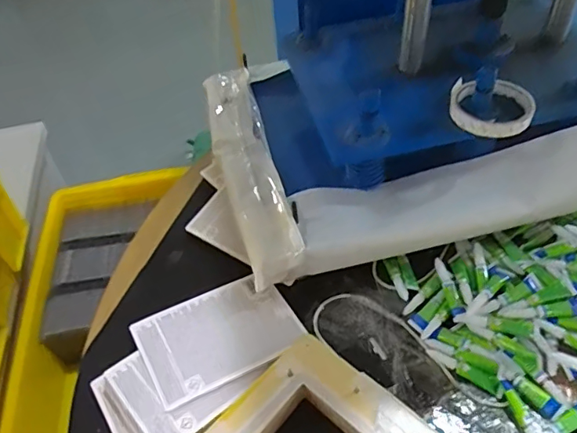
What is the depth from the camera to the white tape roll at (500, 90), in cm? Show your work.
Edges: (449, 108), (536, 108)
Actual size across the view ≈ 9.9 cm
Apparent size = 536 - 449 = 87 px
Focal length ≈ 510 px
Depth = focal length · actual size / apparent size = 510 · 9.9 / 87 = 58.0 cm
